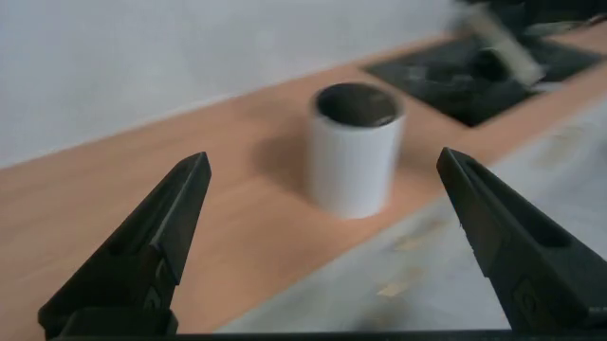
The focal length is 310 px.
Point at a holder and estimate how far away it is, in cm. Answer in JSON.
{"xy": [352, 144], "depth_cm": 43.3}
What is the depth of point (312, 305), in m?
0.620
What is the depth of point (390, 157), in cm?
47.0
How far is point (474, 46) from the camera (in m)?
1.140
